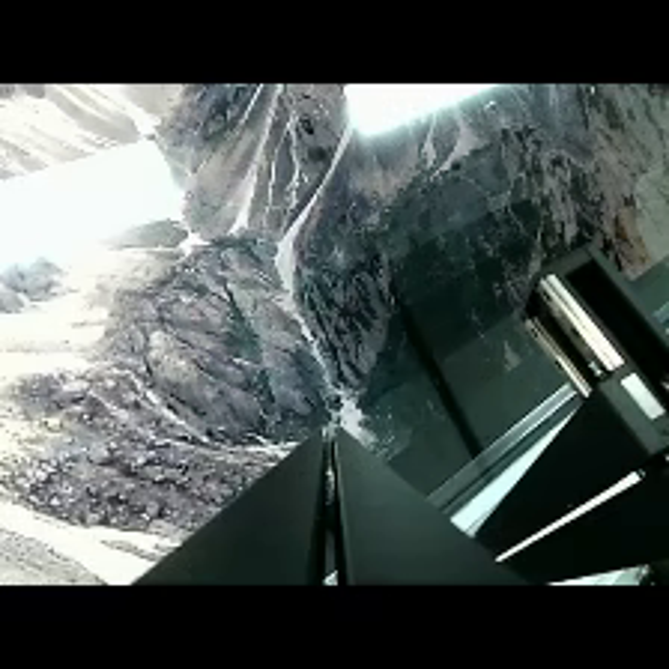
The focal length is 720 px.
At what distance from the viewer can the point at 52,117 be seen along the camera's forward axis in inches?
17.55

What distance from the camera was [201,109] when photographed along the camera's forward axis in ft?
1.610
